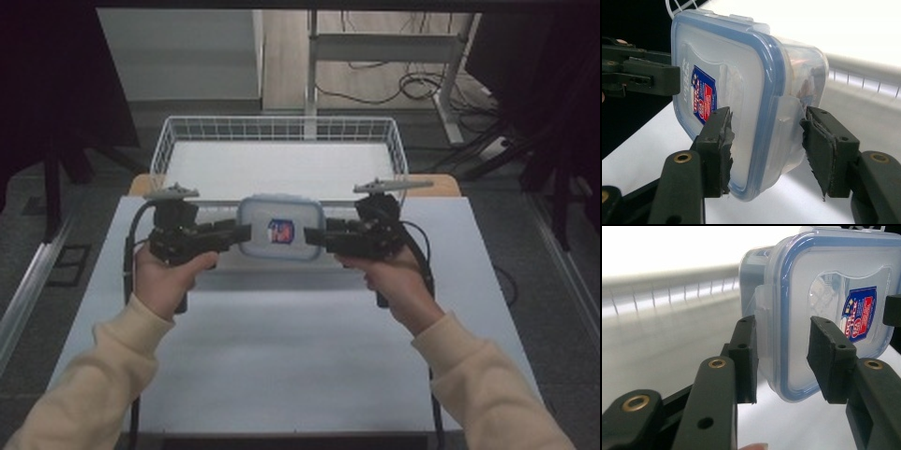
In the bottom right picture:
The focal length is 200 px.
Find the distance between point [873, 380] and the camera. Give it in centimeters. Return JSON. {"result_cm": 6.2}
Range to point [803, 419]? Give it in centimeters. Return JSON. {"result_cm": 31.5}
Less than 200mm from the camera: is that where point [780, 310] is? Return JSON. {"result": true}
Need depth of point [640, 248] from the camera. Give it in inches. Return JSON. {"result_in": 14.4}
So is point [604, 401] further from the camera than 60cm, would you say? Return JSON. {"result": false}
